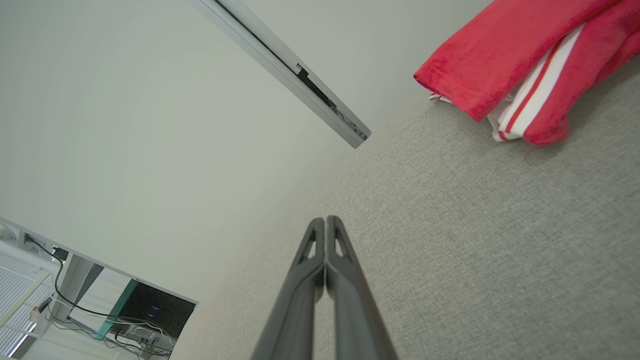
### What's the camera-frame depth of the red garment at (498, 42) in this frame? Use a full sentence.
Relative to the camera, the red garment at (498, 42) sits at a depth of 19.2 cm.

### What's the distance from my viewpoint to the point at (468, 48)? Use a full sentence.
The point at (468, 48) sits 22.3 cm from the camera.

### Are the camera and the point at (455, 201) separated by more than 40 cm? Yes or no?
no

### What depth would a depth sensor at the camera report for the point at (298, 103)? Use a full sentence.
The point at (298, 103) is at a depth of 65.2 cm.

